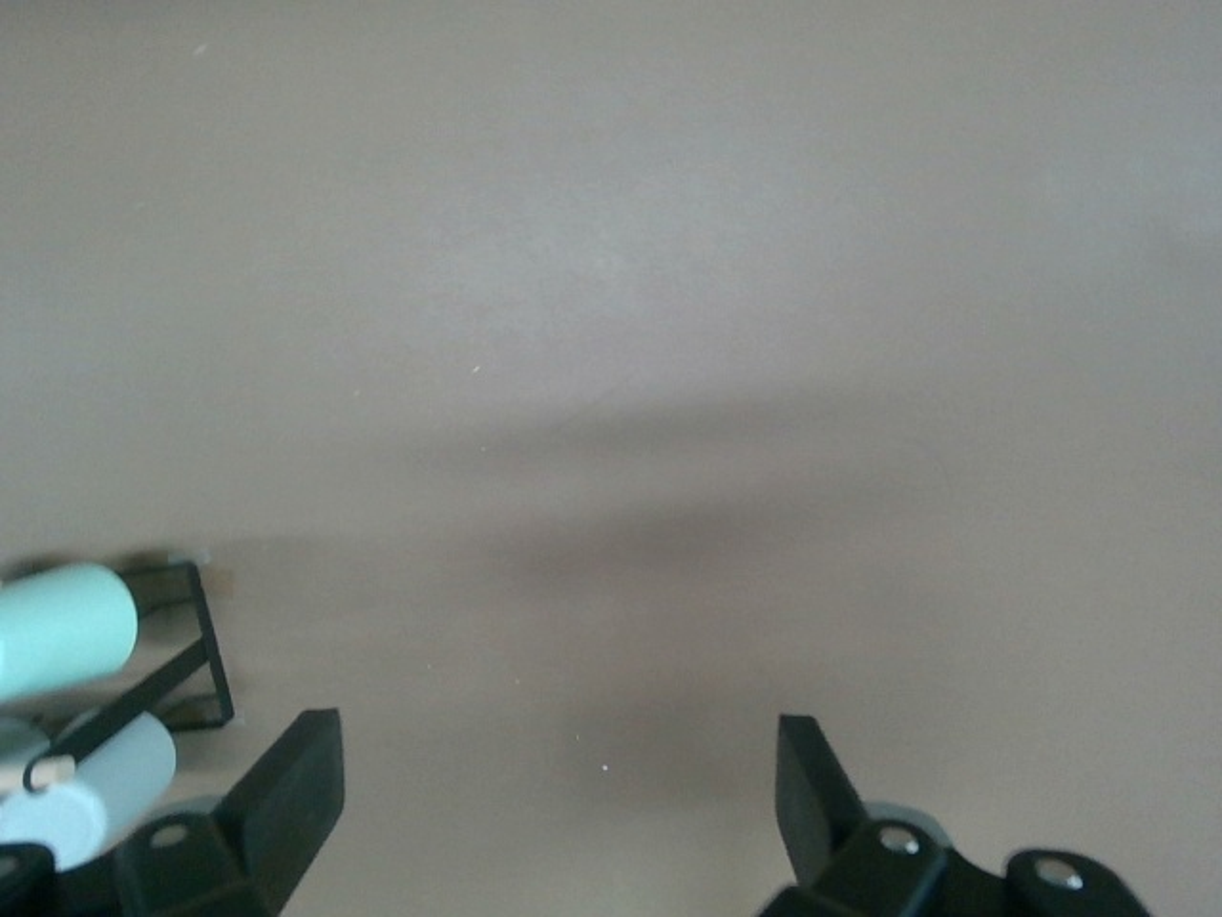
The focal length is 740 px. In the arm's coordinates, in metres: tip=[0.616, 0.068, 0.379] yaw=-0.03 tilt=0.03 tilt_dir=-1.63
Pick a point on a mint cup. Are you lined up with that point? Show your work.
Mint cup: at (67, 631)
Spot straight below the gripper: (596, 465)
Error right in the picture ≈ -0.311 m
Error up in the picture ≈ -0.077 m
Picture right, in the arm's axes = (cos(yaw), sin(yaw)) = (cos(-0.03), sin(-0.03)) = (1.000, -0.030)
Picture up, in the arm's axes = (-sin(yaw), cos(yaw)) = (0.030, 1.000)
Move = error right × picture right + error up × picture up = -0.311 × (1.000, -0.030) + (-0.077) × (0.030, 1.000) = (-0.313, -0.068) m
Goal = tip + move = (0.616, 0.068) + (-0.313, -0.068) = (0.303, 0.000) m
Length of the move = √((-0.313)² + (-0.068)²) = 0.320 m
Lined up (within 0.02 m)? 0.320 ≥ 0.02, so no
